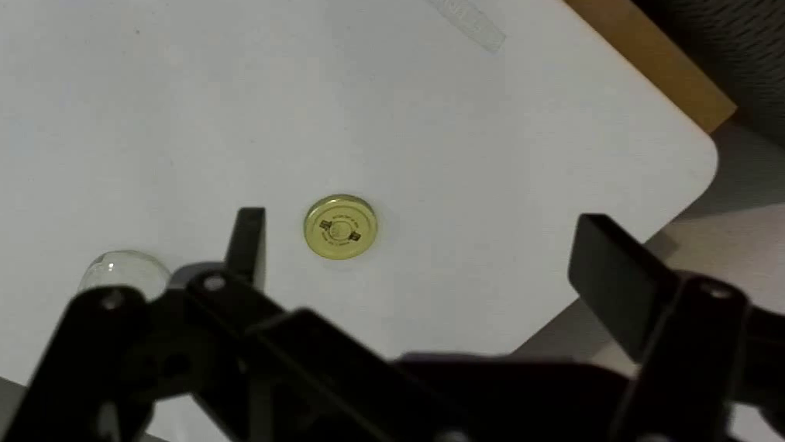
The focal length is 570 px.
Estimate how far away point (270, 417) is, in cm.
9.8
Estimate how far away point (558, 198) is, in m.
0.53
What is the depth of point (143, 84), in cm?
44.7
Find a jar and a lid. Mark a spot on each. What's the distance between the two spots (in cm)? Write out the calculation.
Jar: at (126, 268), depth ≈ 51.5 cm
Lid: at (339, 226), depth ≈ 52.3 cm
Gap in the image plane ≈ 19.7 cm
Depth gap = 52.3 − 51.5 = 0.8 cm
Distance = √(gap in the image plane² + depth gap²) = √(19.7² + 0.8²) = 19.7 cm
